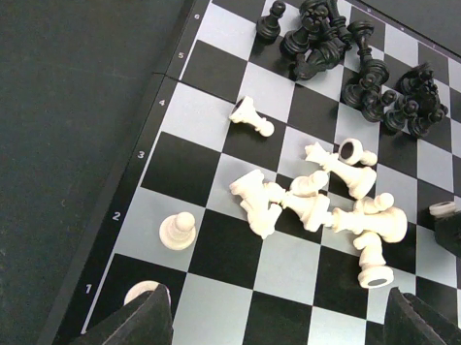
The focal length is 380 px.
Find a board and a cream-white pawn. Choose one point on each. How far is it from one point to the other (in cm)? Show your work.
Board: pixel (277, 324), depth ≈ 17.5 cm
Cream-white pawn: pixel (244, 111), depth ≈ 19.8 cm
Gap across the image ≈ 10.3 cm
Depth gap = 19.8 - 17.5 = 2.3 cm
Total distance = √(gap across the image² + depth gap²) = √(10.3² + 2.3²) = 10.6 cm
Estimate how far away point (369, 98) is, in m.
0.23
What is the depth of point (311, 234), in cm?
19.9
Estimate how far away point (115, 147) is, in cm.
19.1
